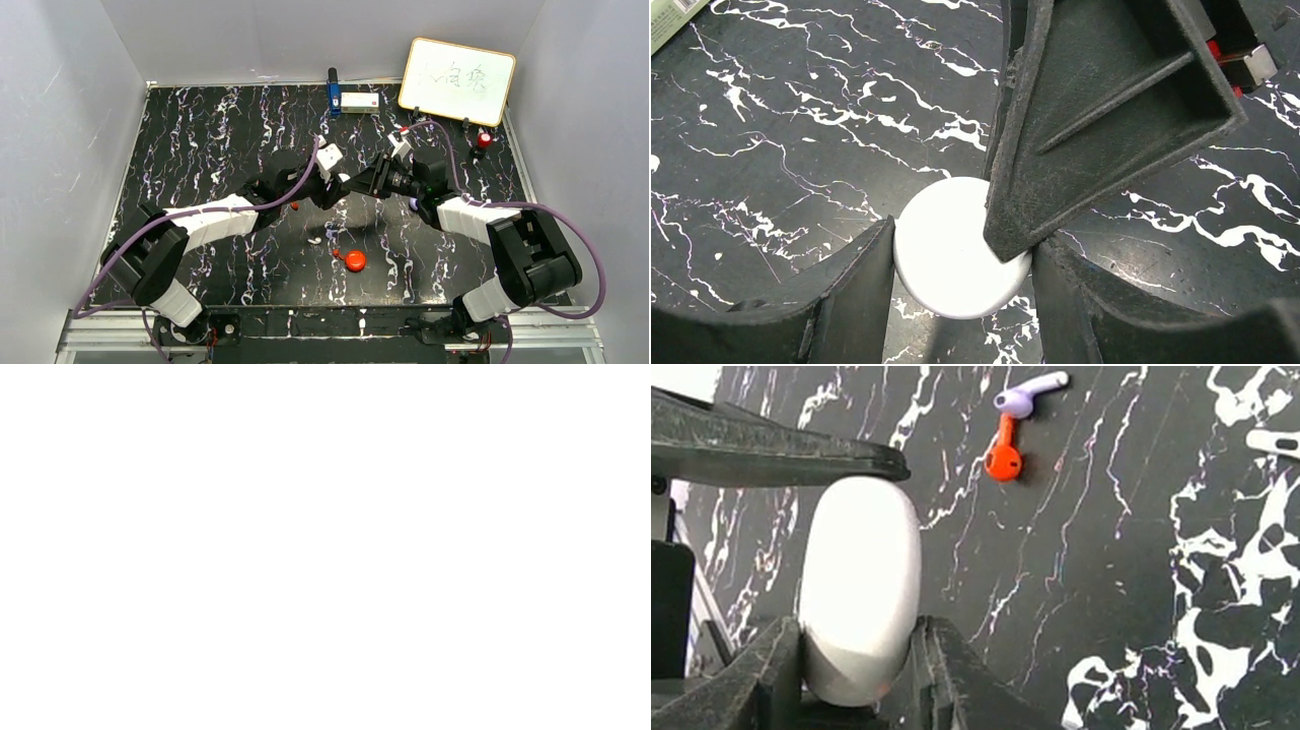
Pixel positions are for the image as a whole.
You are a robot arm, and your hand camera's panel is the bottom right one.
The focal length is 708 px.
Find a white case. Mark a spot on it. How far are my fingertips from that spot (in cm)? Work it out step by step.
Where the fingertips would meet: at (859, 627), depth ~ 14.9 cm
White case: at (857, 569), depth ~ 13.7 cm
Forward = object depth - fingertip depth = 13.7 - 14.9 = -1.2 cm
Right of the fingertips ~ 0.0 cm
Down from the fingertips ~ -1.3 cm
Distance = sqrt(forward**2 + right**2 + down**2) = sqrt((-1.2)**2 + 0.0**2 + (-1.3)**2) = 1.8 cm
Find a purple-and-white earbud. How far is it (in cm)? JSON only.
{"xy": [1032, 390], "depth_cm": 29.7}
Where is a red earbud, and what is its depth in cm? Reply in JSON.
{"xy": [1003, 449], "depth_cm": 30.0}
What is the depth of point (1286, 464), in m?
0.207
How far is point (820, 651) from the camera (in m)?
0.137
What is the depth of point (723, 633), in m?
0.612
